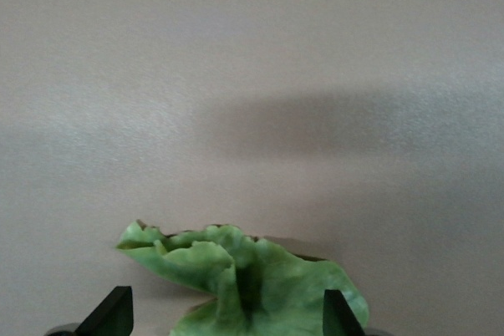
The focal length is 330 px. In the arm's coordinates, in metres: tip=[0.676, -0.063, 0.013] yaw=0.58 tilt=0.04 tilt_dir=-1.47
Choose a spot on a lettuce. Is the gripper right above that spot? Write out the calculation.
Lettuce: at (272, 321)
Going straight down, the gripper lands at: (229, 302)
Offset right in the picture ≈ 0.023 m
Offset up in the picture ≈ -0.014 m
Picture right, in the arm's axes = (cos(yaw), sin(yaw)) = (cos(0.58), sin(0.58)) = (0.836, 0.548)
Picture up, in the arm's axes = (-sin(yaw), cos(yaw)) = (-0.548, 0.836)
Move = offset right × picture right + offset up × picture up = 0.023 × (0.836, 0.548) + (-0.014) × (-0.548, 0.836) = (0.027, 0.001) m
New position = tip + move = (0.676, -0.063) + (0.027, 0.001) = (0.703, -0.062) m
Length of the move = √(0.027² + 0.001²) = 0.027 m
Lined up (within 0.02 m)? 0.027 ≥ 0.02, so no
